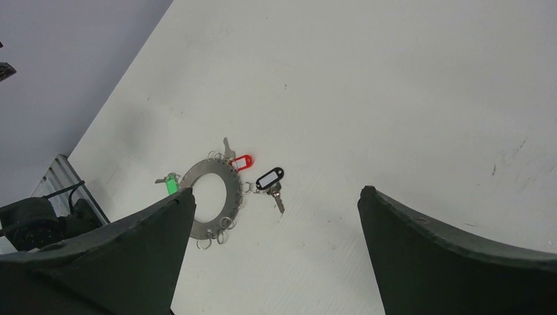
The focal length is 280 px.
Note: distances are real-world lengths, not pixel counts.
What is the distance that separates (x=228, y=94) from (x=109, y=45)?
0.443 metres

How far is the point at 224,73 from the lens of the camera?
0.572 metres

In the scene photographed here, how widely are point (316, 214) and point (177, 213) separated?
0.962ft

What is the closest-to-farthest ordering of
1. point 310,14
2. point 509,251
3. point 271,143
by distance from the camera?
point 509,251, point 271,143, point 310,14

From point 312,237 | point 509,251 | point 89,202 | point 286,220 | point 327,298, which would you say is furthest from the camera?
point 89,202

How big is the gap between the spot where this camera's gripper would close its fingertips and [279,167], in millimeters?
297

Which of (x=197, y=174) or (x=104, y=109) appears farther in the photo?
(x=104, y=109)

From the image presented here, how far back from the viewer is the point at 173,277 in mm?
119

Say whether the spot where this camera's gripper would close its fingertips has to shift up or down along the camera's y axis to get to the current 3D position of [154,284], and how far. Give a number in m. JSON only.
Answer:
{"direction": "down", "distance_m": 0.027}

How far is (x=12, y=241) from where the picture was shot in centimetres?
48.4

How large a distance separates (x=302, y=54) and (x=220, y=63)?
7.37 inches

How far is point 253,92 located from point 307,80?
0.105 metres

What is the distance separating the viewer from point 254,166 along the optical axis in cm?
46.8

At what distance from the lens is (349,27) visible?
47.0 centimetres

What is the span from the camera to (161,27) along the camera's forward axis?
0.738m

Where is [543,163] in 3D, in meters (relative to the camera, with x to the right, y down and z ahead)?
(0.283, 0.003, 0.300)

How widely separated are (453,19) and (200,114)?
0.450 metres

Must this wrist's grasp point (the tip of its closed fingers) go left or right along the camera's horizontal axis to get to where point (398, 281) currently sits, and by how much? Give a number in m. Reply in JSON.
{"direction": "right", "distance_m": 0.044}

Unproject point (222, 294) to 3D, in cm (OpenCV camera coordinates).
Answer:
(-8.4, 20.1, 42.1)

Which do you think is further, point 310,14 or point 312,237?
point 310,14

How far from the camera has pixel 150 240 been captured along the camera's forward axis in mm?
98

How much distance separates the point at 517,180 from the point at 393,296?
0.974 feet

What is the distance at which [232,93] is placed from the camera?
54.3cm

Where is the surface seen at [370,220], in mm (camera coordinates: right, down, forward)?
(42, 28, 131)

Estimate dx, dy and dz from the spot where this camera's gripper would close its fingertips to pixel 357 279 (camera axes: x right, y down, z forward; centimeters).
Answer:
(9.8, 12.9, 19.7)

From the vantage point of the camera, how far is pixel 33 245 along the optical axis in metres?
0.510

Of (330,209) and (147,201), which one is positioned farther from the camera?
(147,201)
